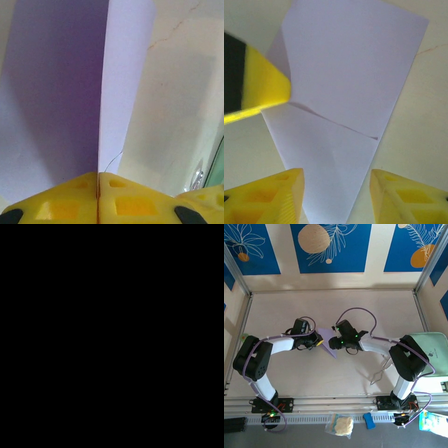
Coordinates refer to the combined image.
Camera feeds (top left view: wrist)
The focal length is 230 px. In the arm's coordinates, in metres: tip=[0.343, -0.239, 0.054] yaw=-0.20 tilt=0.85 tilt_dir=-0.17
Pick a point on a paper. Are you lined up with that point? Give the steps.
Paper: at (126, 63)
Going straight down, the gripper lands at: (44, 149)
Error right in the image ~ 0.063 m
Error up in the image ~ 0.030 m
Image right, in the arm's axes = (cos(yaw), sin(yaw)) = (cos(-0.20), sin(-0.20)) = (0.980, -0.199)
Image up, in the arm's axes = (-sin(yaw), cos(yaw)) = (0.199, 0.980)
Move = error right * image right + error up * image up = 0.063 * (0.980, -0.199) + 0.030 * (0.199, 0.980) = (0.068, 0.017) m
Goal = tip + move = (0.343, -0.239) + (0.068, 0.017) = (0.411, -0.222) m
Distance to move = sqrt(0.068**2 + 0.017**2) = 0.070 m
Lined up (within 0.02 m)? 0.070 >= 0.02, so no
